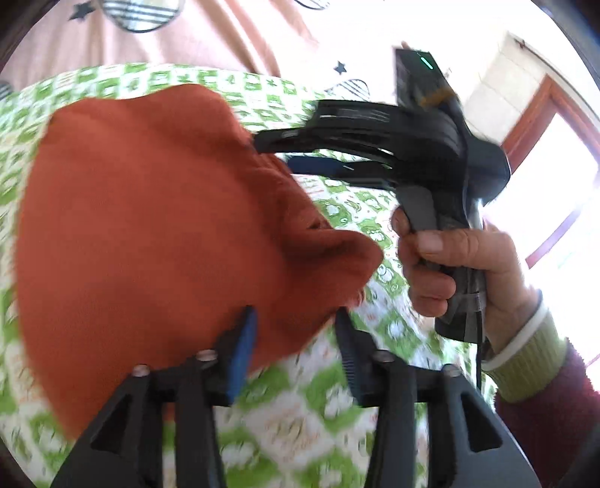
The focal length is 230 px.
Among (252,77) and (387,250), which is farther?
(252,77)

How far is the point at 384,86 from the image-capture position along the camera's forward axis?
1.698ft

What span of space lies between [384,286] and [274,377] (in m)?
0.131

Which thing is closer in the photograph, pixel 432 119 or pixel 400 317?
pixel 432 119

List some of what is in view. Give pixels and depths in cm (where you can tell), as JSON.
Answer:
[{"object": "rust-orange knit garment", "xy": [150, 210]}, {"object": "green-and-white checked quilt", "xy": [285, 420], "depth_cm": 11.3}]

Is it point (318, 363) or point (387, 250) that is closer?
point (318, 363)

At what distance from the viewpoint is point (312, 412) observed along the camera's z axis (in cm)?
12.1

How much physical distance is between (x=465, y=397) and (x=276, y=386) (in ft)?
0.350

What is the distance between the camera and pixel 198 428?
4.7 centimetres

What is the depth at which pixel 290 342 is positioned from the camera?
0.135 meters

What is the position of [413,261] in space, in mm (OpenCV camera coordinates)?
(78, 6, 139)

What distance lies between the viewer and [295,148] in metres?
0.139

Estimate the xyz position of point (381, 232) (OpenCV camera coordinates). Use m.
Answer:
(0.102, -0.023, 0.258)

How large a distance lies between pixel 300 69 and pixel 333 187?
311 mm

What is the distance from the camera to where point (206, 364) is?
0.075 m

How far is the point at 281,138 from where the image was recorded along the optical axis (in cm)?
14.0

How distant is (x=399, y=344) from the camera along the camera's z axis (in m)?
0.175

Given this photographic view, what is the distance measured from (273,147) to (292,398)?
0.163 meters
